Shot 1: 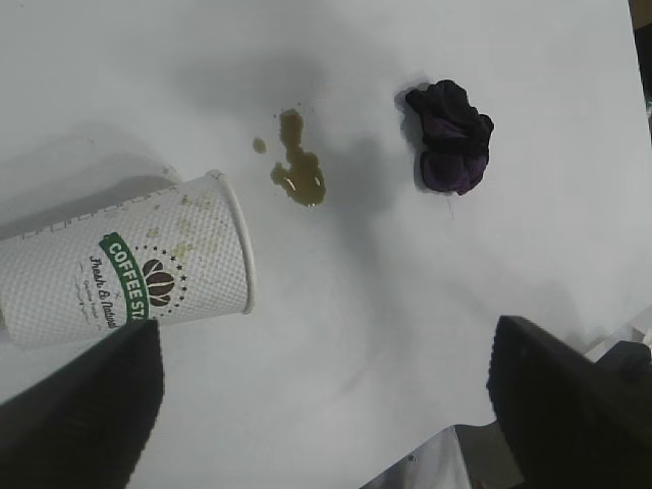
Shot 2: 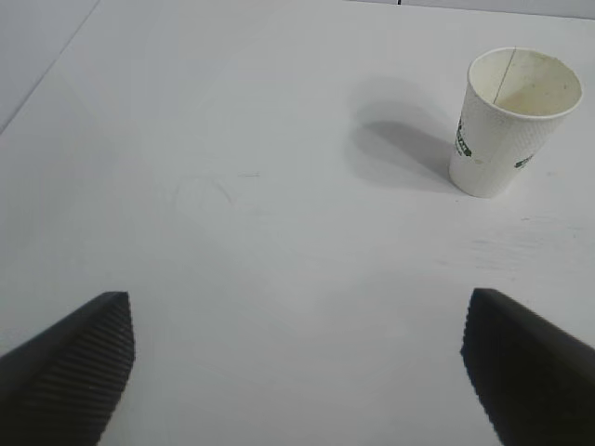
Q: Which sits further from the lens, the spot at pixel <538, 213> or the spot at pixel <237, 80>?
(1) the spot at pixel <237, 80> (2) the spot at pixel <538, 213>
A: 1
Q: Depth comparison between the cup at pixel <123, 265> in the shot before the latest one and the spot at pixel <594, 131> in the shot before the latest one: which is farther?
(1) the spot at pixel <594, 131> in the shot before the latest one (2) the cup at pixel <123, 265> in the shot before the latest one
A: 1
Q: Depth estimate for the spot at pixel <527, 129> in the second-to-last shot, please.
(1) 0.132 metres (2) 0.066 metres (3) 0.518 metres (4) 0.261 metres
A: 3
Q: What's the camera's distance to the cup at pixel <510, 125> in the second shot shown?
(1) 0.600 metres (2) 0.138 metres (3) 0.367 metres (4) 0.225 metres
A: 3
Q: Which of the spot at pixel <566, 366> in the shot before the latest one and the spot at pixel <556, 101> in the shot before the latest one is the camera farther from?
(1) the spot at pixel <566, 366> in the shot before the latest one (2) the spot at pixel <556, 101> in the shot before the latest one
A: 2
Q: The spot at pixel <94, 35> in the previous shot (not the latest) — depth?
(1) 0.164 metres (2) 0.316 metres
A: 2
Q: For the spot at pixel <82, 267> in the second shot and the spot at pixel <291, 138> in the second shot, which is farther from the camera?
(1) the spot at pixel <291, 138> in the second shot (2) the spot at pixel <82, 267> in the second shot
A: 1
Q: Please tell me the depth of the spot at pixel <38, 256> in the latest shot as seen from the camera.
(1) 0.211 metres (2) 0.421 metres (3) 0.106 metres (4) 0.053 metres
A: 2
